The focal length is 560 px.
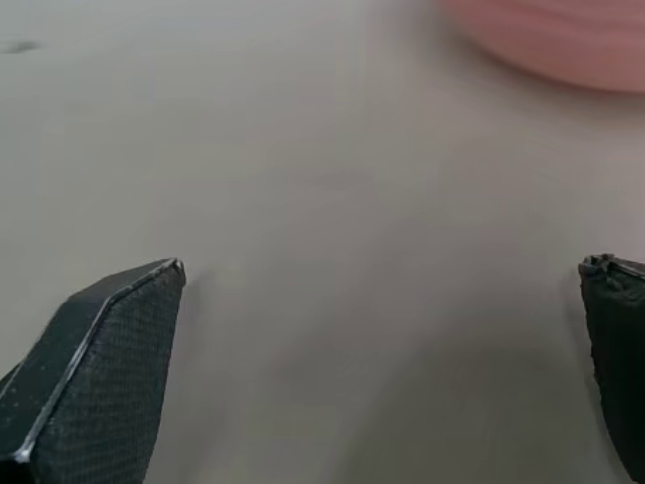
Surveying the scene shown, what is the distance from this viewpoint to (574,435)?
8.5cm

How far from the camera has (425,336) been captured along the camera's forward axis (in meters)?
0.10

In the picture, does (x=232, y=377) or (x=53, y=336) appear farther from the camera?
(x=232, y=377)

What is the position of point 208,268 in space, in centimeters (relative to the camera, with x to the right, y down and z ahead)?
(-2.3, 0.5, 11.3)

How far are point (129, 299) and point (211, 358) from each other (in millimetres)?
26

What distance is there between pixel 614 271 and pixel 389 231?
4.2 centimetres

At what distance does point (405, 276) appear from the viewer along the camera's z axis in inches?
4.21

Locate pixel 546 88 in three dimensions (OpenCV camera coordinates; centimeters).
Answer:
(5.8, -4.0, 14.2)

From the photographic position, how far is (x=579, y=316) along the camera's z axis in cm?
9.8

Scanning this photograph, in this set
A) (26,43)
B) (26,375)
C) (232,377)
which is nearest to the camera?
(26,375)

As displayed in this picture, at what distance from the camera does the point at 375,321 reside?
0.336 feet

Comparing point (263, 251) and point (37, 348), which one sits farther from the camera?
point (263, 251)

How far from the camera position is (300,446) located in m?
0.09

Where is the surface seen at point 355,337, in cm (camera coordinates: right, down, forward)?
(0.6, 1.7, 10.1)

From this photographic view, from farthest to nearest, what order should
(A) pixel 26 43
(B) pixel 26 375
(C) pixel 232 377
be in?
(A) pixel 26 43 → (C) pixel 232 377 → (B) pixel 26 375

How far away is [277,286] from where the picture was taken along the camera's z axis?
0.359 feet

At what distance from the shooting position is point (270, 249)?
4.52 inches

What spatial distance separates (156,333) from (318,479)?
0.03m

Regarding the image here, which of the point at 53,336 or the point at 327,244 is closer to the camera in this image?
the point at 53,336

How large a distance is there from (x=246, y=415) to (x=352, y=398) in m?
0.02

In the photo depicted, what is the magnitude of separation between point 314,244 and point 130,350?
47 mm

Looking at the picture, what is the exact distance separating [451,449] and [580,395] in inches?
0.90

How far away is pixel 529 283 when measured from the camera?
10.2 centimetres
